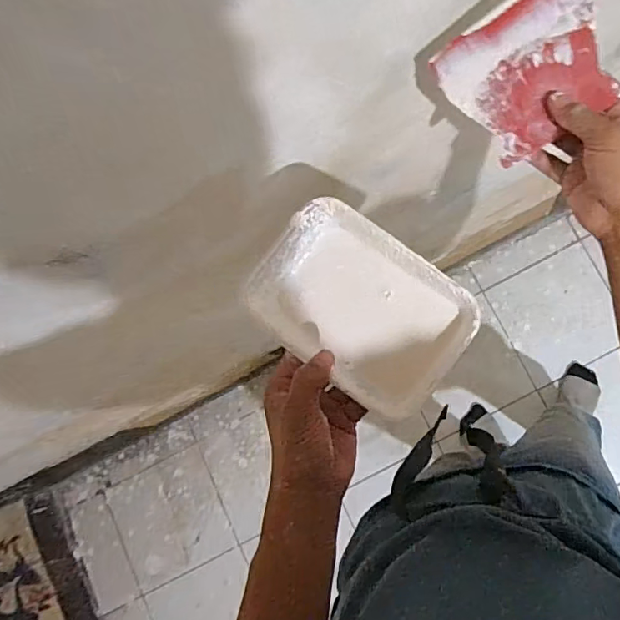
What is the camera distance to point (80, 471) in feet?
5.021

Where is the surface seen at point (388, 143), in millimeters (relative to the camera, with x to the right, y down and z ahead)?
(94, -189, 564)

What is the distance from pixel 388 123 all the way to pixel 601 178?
24.9 cm

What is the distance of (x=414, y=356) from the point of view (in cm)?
40.9

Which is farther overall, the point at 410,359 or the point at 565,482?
the point at 565,482

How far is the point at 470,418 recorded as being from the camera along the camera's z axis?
1.268 m

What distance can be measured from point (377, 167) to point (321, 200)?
0.213 meters

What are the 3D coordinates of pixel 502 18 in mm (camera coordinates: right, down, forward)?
(149, -226, 362)

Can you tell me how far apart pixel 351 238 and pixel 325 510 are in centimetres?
21.8

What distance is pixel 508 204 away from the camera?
3.341ft

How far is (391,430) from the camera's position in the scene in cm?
131.4

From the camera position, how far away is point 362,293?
0.433 m

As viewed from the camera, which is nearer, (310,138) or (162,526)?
(310,138)

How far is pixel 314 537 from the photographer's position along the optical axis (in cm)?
40.2

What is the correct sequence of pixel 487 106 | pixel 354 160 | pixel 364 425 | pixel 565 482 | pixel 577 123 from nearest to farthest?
1. pixel 577 123
2. pixel 487 106
3. pixel 565 482
4. pixel 354 160
5. pixel 364 425

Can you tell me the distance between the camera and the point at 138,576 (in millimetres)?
1464

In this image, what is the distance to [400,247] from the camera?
1.313 ft

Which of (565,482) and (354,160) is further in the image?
(354,160)

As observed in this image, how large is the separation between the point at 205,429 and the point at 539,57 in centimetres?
126.4

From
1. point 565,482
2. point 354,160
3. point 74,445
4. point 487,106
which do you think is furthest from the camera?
point 74,445

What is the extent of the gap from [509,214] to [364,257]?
29.06 inches

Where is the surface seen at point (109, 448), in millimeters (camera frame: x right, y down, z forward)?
(-489, 354, 1510)

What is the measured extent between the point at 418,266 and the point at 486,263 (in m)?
0.985
